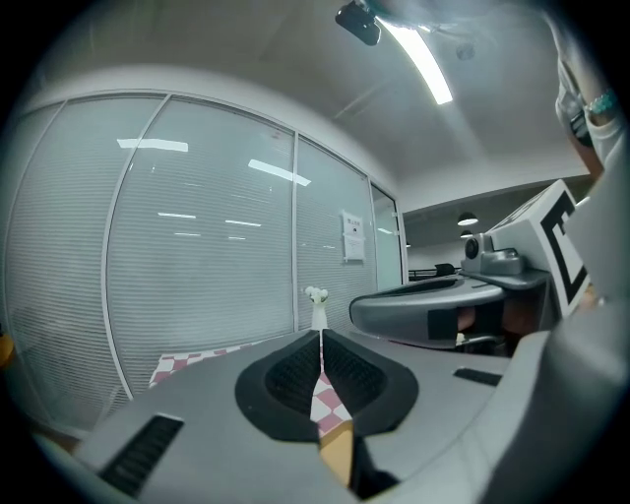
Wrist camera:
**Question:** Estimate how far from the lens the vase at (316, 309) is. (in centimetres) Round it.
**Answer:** Maybe 80 centimetres.

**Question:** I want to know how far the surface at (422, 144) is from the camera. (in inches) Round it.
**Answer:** The camera is 78 inches from the surface at (422, 144).

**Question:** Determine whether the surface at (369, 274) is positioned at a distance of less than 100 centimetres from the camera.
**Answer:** no

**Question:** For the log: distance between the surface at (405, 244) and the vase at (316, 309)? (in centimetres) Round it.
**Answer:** 219 centimetres

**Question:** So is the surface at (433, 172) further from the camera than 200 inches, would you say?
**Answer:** no

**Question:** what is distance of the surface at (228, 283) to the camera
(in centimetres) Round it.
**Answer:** That's 73 centimetres.

